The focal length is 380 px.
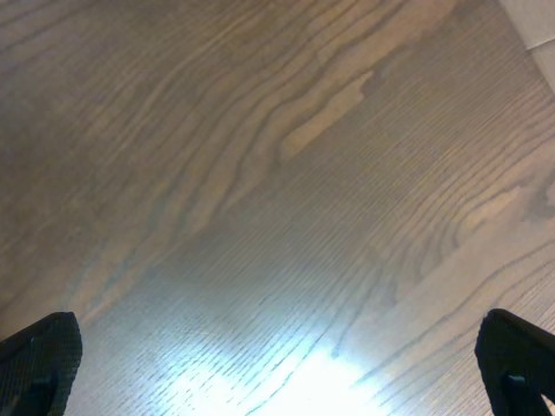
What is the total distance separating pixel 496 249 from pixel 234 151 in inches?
11.43

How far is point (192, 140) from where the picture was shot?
32.8 centimetres

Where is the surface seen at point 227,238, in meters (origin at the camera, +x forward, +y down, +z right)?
(0.339, 0.028, -0.045)

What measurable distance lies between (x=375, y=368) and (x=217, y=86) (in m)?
0.310

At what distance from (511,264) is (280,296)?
0.826 ft

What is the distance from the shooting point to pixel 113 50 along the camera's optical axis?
31.1 cm

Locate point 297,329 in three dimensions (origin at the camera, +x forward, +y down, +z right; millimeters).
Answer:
(357, 116, 19)

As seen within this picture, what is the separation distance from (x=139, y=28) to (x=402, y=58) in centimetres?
24.2

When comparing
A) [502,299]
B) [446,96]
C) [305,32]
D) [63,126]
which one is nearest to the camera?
[63,126]

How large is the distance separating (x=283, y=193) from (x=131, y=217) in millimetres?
135

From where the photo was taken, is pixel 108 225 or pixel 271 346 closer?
pixel 108 225

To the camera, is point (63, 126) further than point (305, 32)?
No

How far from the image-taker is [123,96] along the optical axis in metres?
0.315

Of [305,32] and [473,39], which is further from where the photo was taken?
[473,39]

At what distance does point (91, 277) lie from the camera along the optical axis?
320 mm

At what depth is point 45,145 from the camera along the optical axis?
30.7 cm

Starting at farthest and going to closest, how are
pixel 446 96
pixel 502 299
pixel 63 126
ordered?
pixel 502 299, pixel 446 96, pixel 63 126

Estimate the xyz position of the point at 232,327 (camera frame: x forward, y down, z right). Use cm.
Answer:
(34.5, 11.0, -4.1)

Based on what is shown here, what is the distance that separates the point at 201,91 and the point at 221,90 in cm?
1.7

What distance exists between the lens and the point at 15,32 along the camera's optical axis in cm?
29.7

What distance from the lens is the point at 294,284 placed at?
353mm

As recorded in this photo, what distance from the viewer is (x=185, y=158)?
32.8 centimetres

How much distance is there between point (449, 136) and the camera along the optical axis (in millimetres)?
373
